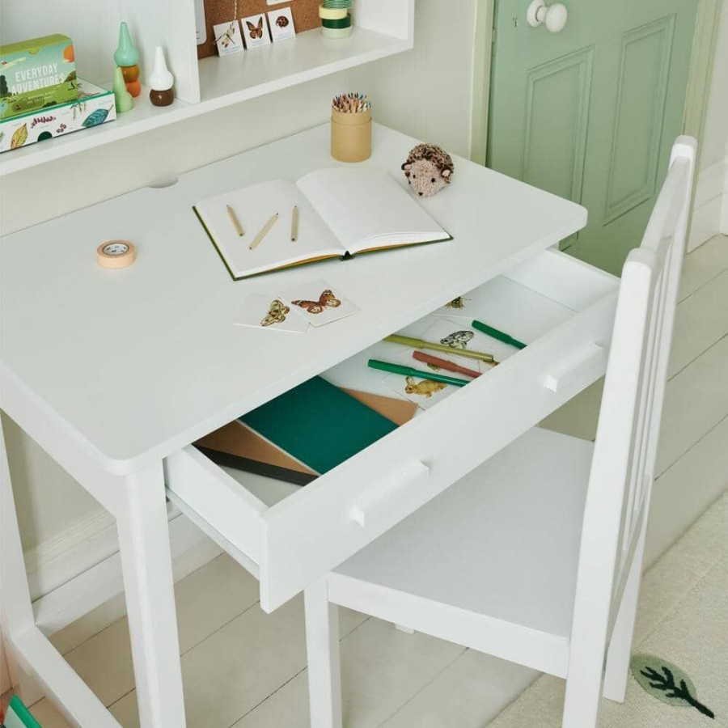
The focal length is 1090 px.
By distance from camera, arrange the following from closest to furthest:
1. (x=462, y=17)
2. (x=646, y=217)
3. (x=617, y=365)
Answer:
(x=617, y=365) → (x=462, y=17) → (x=646, y=217)

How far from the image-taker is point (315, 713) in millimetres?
1659

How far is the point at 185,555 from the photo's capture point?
2051 mm

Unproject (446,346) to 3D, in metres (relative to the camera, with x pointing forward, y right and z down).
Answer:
(1.53, 0.12, -0.02)

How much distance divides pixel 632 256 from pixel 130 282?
666 mm

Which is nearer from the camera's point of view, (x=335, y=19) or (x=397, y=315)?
(x=397, y=315)

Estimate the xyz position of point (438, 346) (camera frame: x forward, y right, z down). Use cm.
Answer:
(153, 11, -2)

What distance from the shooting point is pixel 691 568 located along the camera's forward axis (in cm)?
207

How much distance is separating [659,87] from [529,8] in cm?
62

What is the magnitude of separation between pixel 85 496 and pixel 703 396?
144 cm

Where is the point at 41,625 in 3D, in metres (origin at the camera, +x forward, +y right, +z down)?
(1.88, -0.56, 0.45)

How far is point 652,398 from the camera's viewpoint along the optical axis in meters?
1.53

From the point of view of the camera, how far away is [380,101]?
2018 mm

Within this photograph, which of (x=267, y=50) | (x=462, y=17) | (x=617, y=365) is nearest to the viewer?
(x=617, y=365)

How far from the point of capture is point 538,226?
1571 millimetres

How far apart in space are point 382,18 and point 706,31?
125 centimetres

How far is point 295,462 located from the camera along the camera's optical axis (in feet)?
4.38

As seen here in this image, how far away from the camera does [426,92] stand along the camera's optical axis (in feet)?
6.86

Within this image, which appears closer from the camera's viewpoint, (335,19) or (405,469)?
(405,469)

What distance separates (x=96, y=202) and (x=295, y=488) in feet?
2.09

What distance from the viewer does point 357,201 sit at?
1.59 m

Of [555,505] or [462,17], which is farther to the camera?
[462,17]

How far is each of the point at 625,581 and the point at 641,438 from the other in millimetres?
270
